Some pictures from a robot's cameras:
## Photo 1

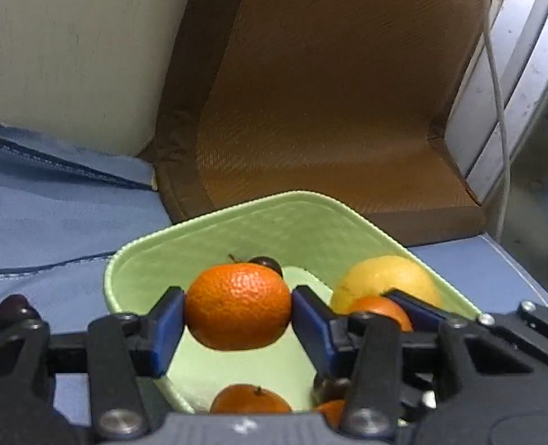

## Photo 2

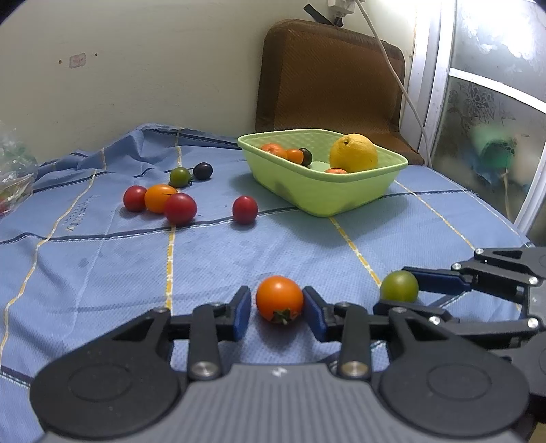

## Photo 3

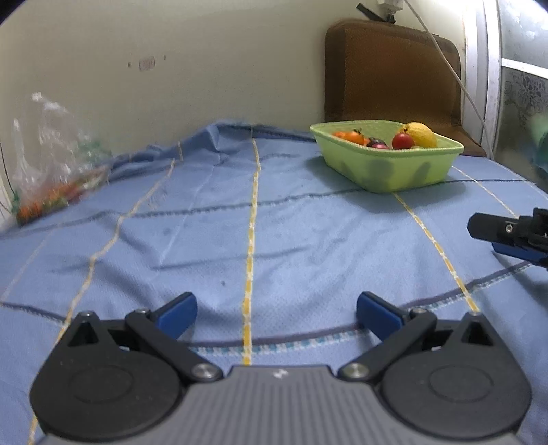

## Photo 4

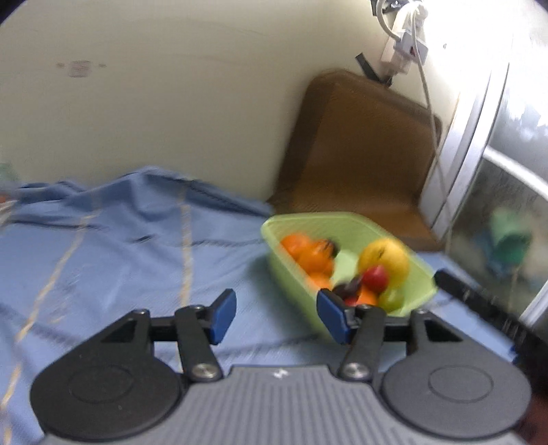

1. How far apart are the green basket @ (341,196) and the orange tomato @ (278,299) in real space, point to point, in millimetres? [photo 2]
Estimated: 131 millimetres.
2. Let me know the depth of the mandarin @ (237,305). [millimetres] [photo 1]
It's roughly 134 millimetres from the lens.
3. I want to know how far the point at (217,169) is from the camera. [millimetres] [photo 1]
354 millimetres or so.
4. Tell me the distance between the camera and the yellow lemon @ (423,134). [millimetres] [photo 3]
I'd say 268 millimetres.
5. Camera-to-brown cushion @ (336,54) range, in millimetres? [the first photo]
I'd say 344 millimetres.
